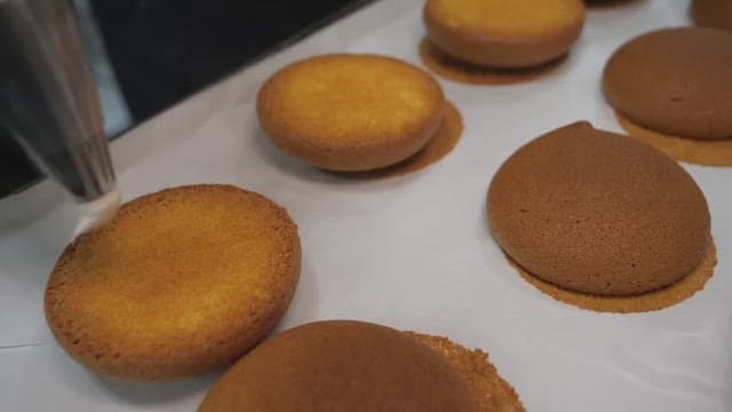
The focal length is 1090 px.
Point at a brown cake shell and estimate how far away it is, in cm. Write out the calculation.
Pixel: (597, 212)
Opposite edges: (490, 187), (707, 237)
Size in the image = sqrt((707 - 490)^2 + (237 - 187)^2) = 223 px
Physical size: about 6.2 cm
Depth = focal length * physical size / size in the image = 1090 * 6.2 / 223 = 30.3 cm
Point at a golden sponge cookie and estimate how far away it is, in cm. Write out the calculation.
Pixel: (175, 283)
Opposite edges: (52, 331), (296, 237)
Size in the image = sqrt((296 - 52)^2 + (331 - 237)^2) = 261 px
Physical size: about 6.7 cm
Depth = focal length * physical size / size in the image = 1090 * 6.7 / 261 = 28.0 cm
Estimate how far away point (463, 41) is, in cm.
37.1
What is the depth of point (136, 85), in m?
0.37
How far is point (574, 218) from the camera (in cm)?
29.7
